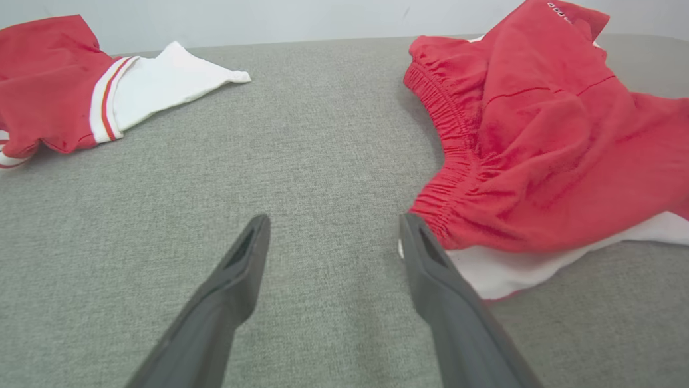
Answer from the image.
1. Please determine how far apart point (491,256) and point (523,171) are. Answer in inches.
1.7 inches or so.
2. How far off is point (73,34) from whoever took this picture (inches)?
Somewhere near 13.1 inches.
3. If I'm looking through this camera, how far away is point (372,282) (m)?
It's roughly 0.161 metres from the lens.
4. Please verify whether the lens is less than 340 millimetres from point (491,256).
Yep.
